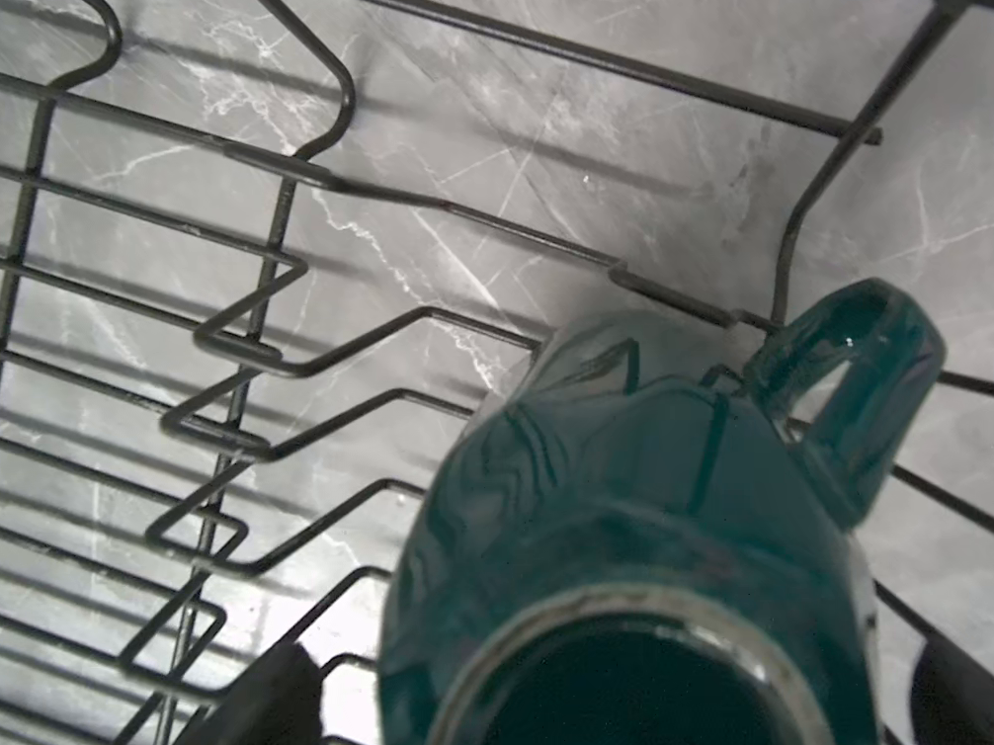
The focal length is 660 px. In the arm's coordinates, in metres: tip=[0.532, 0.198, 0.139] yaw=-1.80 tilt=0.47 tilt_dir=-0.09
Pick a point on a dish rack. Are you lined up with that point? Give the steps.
Dish rack: at (199, 533)
Spot straight below the gripper: (624, 475)
Gap right in the image ~ -0.142 m
Gap up in the image ~ -0.022 m
Image right, in the arm's axes = (cos(yaw), sin(yaw)) = (cos(-1.80), sin(-1.80)) = (-0.227, -0.974)
Image up, in the arm's axes = (-sin(yaw), cos(yaw)) = (0.974, -0.227)
Move = gap right * image right + gap up * image up = -0.142 * (-0.227, -0.974) + (-0.022) * (0.974, -0.227) = (0.011, 0.143) m
New position = tip + move = (0.532, 0.198) + (0.011, 0.143) = (0.543, 0.341) m
Length of the move = sqrt(0.011**2 + 0.143**2) = 0.143 m
Lined up (within 0.02 m)? 0.143 >= 0.02, so no
